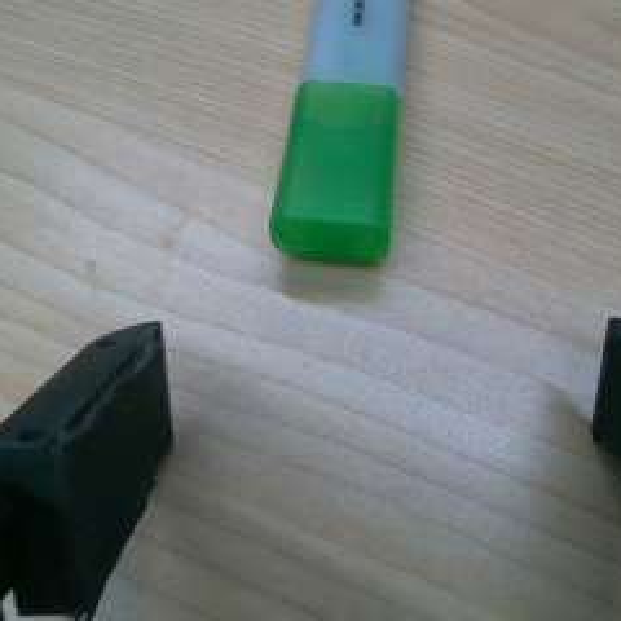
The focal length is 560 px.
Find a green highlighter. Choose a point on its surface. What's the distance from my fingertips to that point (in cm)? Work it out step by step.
Where the fingertips would meet: pixel (377, 343), depth ≈ 11.2 cm
Green highlighter: pixel (335, 187), depth ≈ 11.2 cm
Forward = object depth - fingertip depth = 11.2 - 11.2 = 0.0 cm
Right of the fingertips ≈ -0.8 cm
Down from the fingertips ≈ -3.1 cm
Total distance = sqrt(forward^2 + right^2 + down^2) = sqrt(0.0^2 + (-0.8)^2 + (-3.1)^2) = 3.2 cm
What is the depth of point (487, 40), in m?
0.158
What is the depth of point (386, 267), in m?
0.122
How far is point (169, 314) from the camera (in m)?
0.116
